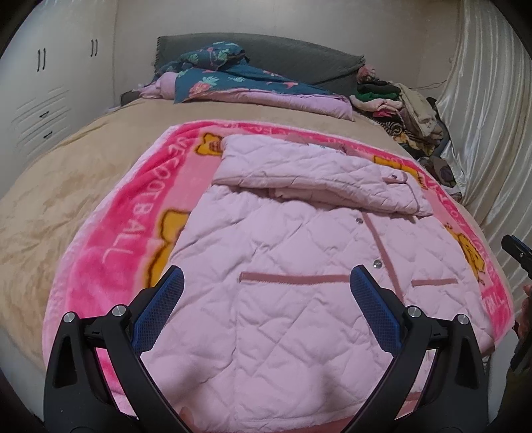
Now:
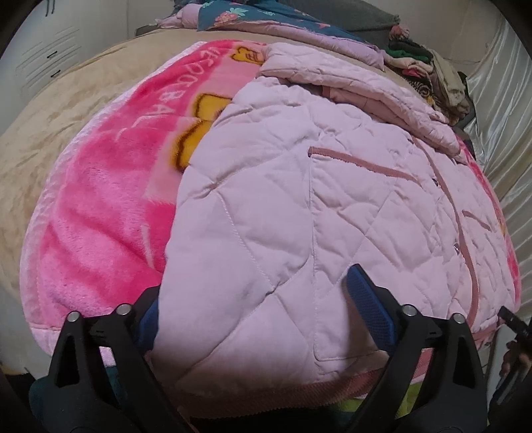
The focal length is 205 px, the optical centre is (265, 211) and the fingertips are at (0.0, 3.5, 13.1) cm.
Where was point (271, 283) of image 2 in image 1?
[203, 378]
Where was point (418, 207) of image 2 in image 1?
[338, 308]
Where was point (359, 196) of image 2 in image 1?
[275, 314]
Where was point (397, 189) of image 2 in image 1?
[317, 296]
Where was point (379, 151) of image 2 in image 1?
[311, 255]
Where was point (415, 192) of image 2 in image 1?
[337, 294]
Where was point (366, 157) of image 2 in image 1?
[294, 268]
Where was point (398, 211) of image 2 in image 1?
[312, 319]
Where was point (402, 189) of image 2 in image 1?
[323, 295]
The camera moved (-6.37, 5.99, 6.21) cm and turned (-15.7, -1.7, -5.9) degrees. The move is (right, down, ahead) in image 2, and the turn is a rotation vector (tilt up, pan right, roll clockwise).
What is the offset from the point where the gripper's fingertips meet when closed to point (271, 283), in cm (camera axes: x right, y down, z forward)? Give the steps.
Same point in image 1: (203, 378)
Lens distortion: too large to triangulate
Depth ≈ 10.3 cm
Right of the camera ≈ 0.3 cm
Down from the camera ≈ 3.8 cm
From the fingertips = (right, down, depth) − fingertips = (0.3, 3.8, 10.3) − (0.0, 3.5, 13.1) = (0.3, 0.3, -2.8) cm
Would the fingertips close on that exact spot? maybe
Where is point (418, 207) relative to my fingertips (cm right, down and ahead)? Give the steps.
Same point in image 1: (338, 308)
Lens distortion: too large to triangulate
Depth ≈ 14.3 cm
Right of the camera ≈ 13.3 cm
Down from the camera ≈ -0.4 cm
From the fingertips = (right, down, depth) − fingertips = (13.3, -0.4, 14.3) − (0.0, 3.5, 13.1) = (13.3, -3.9, 1.2) cm
Would the fingertips close on that exact spot? no
